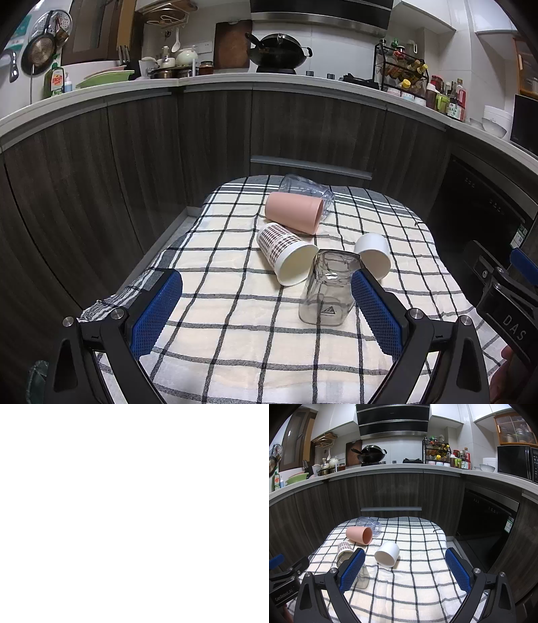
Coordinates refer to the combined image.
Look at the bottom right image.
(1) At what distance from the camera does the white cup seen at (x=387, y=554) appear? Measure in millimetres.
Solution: 275mm
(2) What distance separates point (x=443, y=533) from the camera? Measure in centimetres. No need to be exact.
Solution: 48cm
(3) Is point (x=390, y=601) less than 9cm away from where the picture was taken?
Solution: no
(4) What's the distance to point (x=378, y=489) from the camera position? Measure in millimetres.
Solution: 863mm
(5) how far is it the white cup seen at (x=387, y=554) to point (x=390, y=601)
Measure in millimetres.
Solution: 133mm
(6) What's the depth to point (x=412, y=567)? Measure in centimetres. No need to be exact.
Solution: 30cm
